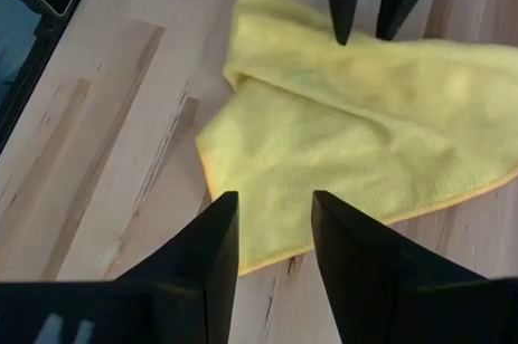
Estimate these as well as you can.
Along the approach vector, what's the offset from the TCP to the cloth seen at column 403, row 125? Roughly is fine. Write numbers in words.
one hundred sixty-one millimetres
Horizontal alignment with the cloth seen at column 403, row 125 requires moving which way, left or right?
right
